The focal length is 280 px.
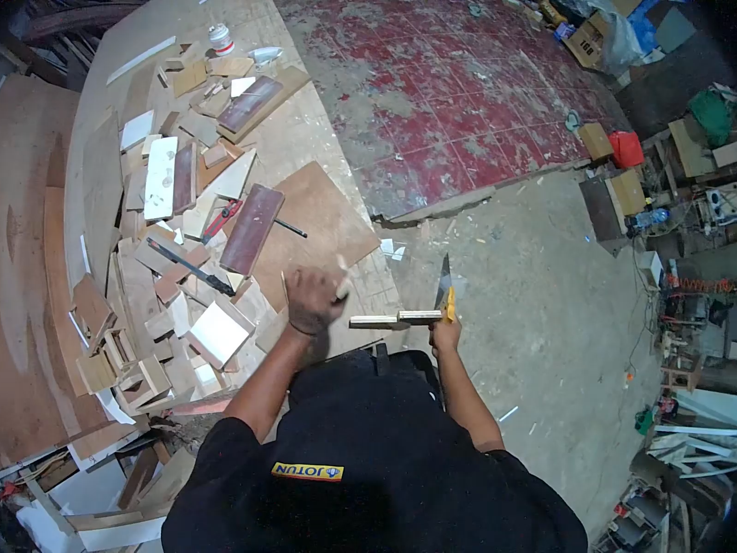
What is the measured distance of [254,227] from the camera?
679 mm

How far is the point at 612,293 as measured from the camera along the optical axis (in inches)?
63.25

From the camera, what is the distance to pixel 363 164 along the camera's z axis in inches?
53.46

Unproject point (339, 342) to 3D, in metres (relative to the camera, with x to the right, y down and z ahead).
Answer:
(-0.073, 0.168, 0.710)

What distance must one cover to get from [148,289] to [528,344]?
189.5 cm

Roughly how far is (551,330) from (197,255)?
1.940 meters

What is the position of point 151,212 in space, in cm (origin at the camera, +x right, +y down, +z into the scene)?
(-62.8, -19.5, 63.3)

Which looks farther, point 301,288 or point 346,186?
point 346,186

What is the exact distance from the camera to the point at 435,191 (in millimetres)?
1362

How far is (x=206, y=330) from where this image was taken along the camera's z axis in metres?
0.638

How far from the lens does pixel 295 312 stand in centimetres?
45.2

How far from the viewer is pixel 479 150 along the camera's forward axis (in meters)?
1.395

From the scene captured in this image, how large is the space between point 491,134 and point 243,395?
5.640ft

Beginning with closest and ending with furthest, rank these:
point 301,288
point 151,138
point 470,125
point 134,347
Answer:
1. point 301,288
2. point 134,347
3. point 151,138
4. point 470,125

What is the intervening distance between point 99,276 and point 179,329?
1.191ft

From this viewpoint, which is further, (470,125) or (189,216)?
(470,125)

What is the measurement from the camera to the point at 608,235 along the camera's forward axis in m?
1.604

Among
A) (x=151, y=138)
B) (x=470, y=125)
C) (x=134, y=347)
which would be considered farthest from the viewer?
(x=470, y=125)

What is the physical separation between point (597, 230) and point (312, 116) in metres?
2.096

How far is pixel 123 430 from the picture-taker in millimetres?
961

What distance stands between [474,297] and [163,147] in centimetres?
157.3

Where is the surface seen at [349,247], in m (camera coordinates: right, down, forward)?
(-0.048, -0.072, 0.716)

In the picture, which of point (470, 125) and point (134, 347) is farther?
point (470, 125)
